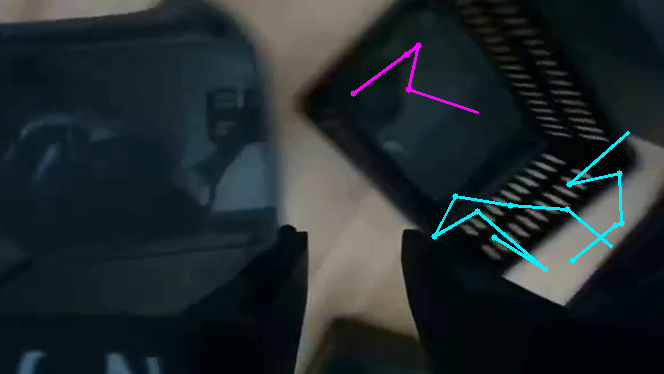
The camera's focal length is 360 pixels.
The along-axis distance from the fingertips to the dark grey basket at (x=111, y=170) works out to 0.11 meters.
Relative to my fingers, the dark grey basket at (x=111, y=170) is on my left.
